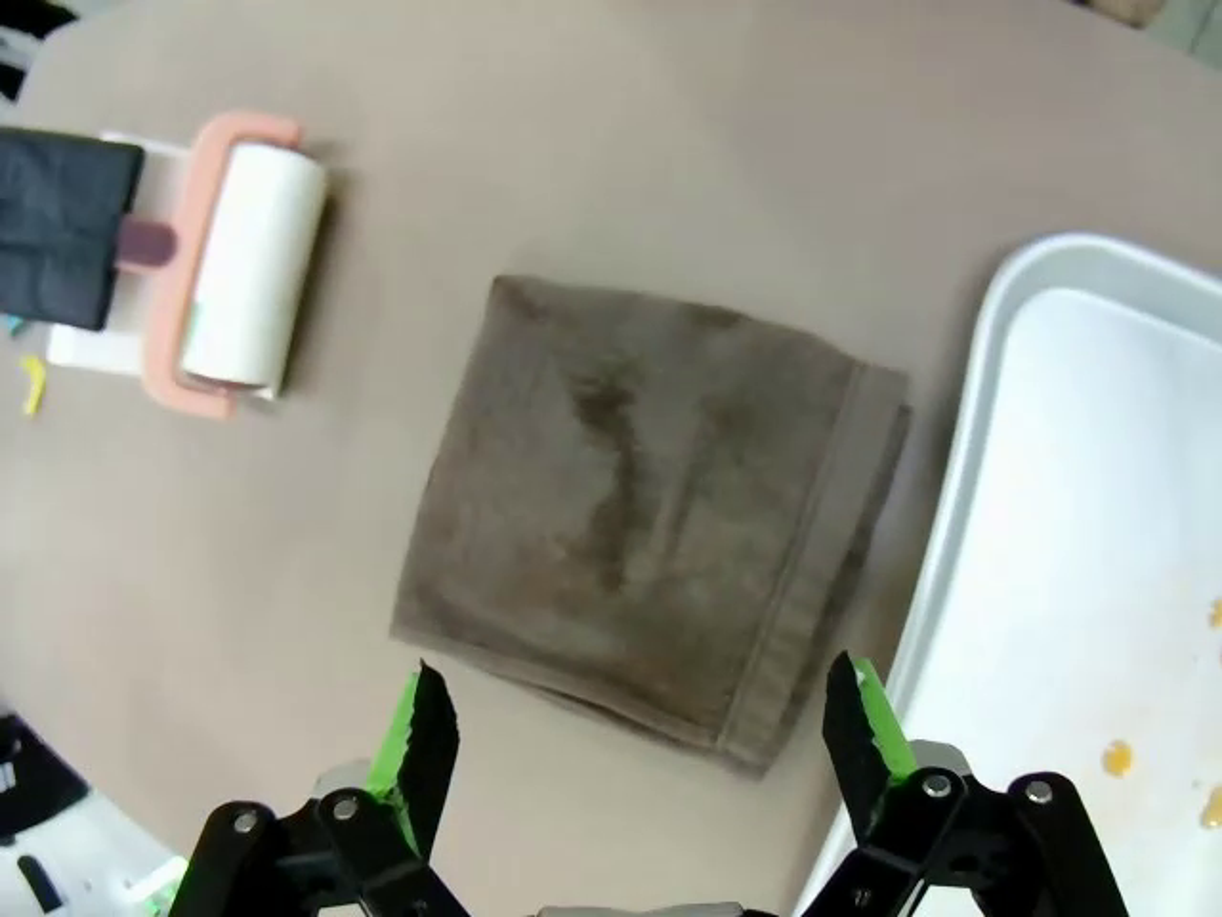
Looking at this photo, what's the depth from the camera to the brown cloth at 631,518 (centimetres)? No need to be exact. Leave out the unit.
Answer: 26
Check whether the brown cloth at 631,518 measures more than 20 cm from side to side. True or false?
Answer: false
